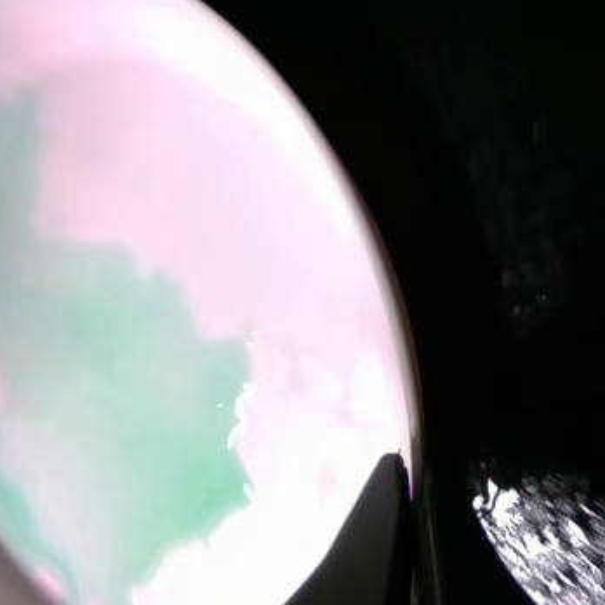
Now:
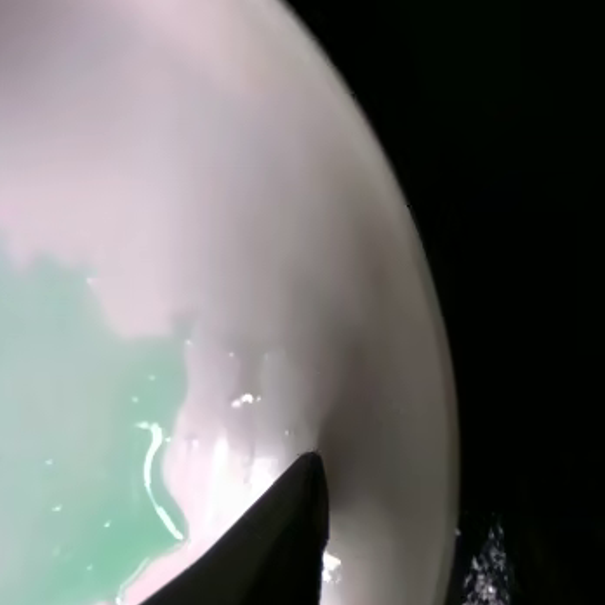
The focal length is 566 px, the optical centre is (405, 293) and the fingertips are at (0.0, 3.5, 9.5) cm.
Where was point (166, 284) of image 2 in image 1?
[237, 300]
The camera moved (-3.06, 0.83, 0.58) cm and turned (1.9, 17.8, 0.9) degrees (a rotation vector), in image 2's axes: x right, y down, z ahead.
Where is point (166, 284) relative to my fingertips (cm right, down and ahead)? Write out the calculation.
Match in image 1: (237, 300)
Lens distortion: small
Without the rotation = (237, 300) rotated by (-1.9, -17.8, -0.9) degrees = (18, 326)
Parallax in x = 18 - 166 = -148 px
Pixels from centre = 18 - 405 = -387 px
Depth = (focal length * move right - pixels from centre * move ahead) / parallax = (566 * (-3.06) - (-387) * 0.58) / (-148) = (-1731.96 - (-224.46)) / (-148) = -1507.5 / (-148) = 10.2 cm
Right of the camera = (x - centre x) * depth / focal length = (166 - 405) * 10.2 / 566 = -4.3 cm
Down from the camera = (y - centre y) * depth / focal length = (284 - 293) * 10.2 / 566 = -0.2 cm
From the fingertips = (right, down, depth) - fingertips = (-4.3, -0.2, 10.2) - (0.0, 3.5, 9.5) = (-4.3, -3.7, 0.7) cm
Is that point where the fingertips would close? no
